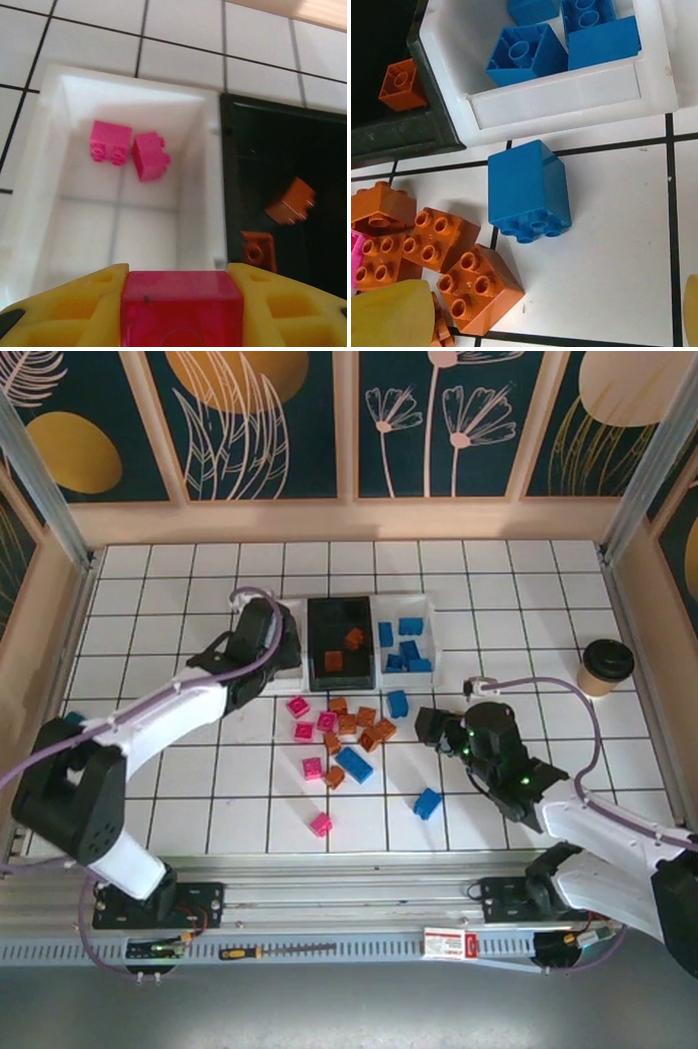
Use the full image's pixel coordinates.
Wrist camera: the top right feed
Measured sideways from the fingers, the position of the lone blue brick at <529, 189> is 1 cm left.
Counting only the direction the gripper points, the lone blue brick at <529, 189> is ahead of the jaw tips by 10 cm.
